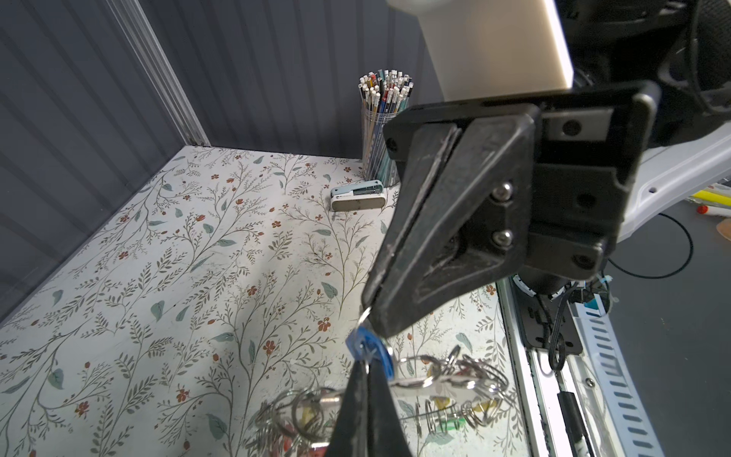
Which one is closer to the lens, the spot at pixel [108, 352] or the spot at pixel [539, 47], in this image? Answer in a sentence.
When the spot at pixel [108, 352] and the spot at pixel [539, 47] are compared by distance to the camera, the closer is the spot at pixel [539, 47].
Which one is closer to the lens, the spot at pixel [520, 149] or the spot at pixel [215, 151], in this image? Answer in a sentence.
When the spot at pixel [520, 149] and the spot at pixel [215, 151] are compared by distance to the camera, the closer is the spot at pixel [520, 149].
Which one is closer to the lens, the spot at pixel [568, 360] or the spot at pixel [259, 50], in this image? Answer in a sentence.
When the spot at pixel [568, 360] and the spot at pixel [259, 50] are compared by distance to the camera, the closer is the spot at pixel [568, 360].
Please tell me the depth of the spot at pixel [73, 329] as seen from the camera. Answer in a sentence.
Along the camera's viewing axis, the spot at pixel [73, 329] is 0.360 m out.
